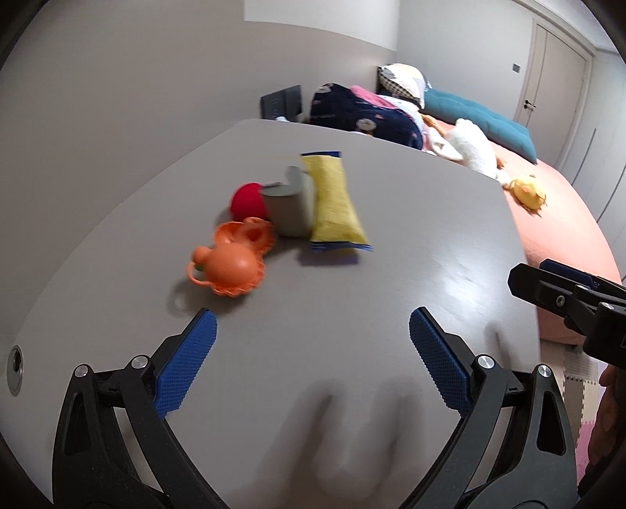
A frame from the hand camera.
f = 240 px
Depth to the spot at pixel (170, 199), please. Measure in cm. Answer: 24.8 cm
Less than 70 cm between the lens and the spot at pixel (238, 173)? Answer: yes
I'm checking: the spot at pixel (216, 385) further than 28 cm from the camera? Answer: no
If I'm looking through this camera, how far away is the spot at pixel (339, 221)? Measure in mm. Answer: 189 mm
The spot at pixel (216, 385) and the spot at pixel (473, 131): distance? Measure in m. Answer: 1.328 m
